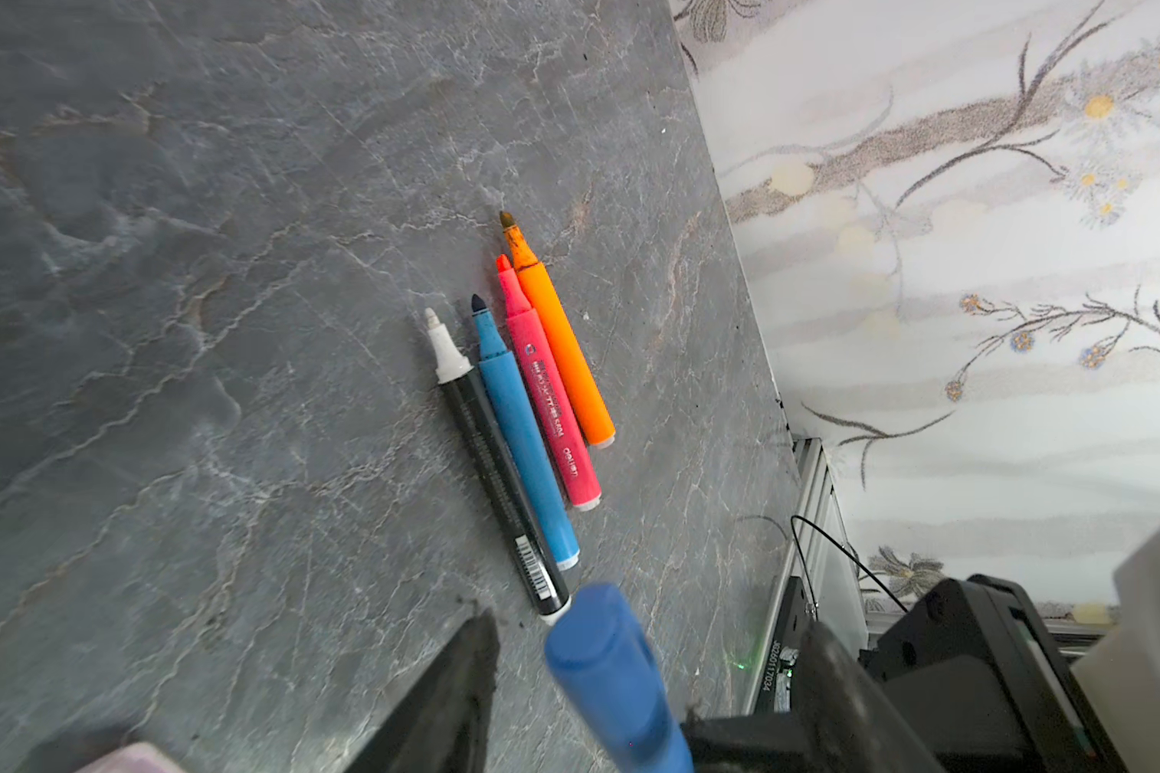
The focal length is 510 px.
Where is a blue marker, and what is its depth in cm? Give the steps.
Position in the image: (496, 363)
Opposite edges: (472, 296), (570, 567)
Span in pixels = sqrt((570 - 472)^2 + (567 - 296)^2) = 288 px
Real span ≈ 12.1 cm
Distance = focal length * real span / span in pixels = 510 * 12.1 / 288 = 21.4 cm
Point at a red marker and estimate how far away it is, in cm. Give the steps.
Position in the image: (526, 331)
Opposite edges: (498, 258), (590, 509)
Span in pixels = sqrt((590 - 498)^2 + (509 - 258)^2) = 267 px
Real span ≈ 12.1 cm
Distance = focal length * real span / span in pixels = 510 * 12.1 / 267 = 23.1 cm
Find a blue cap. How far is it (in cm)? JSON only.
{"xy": [598, 650], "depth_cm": 7.5}
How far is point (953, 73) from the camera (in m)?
0.480
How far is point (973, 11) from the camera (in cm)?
45.8
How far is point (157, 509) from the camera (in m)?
0.130
